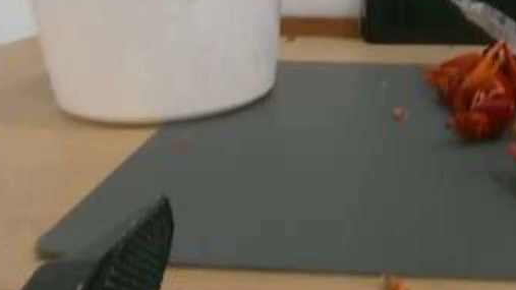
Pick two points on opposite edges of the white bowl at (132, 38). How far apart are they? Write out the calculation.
Physical size: about 17.7 cm
Endpoints: (41, 40), (278, 37)
Size in the image = sqrt((278 - 41)^2 + (40 - 37)^2) = 237 px
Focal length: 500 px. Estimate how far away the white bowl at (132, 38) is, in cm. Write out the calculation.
Distance = focal length * physical size / size in the image = 500 * 17.7 / 237 = 37.3 cm
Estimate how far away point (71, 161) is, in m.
0.308
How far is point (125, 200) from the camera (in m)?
0.254
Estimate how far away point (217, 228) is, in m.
0.227
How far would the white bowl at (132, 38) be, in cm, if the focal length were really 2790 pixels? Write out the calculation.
Distance = focal length * physical size / size in the image = 2790 * 17.7 / 237 = 208.4 cm
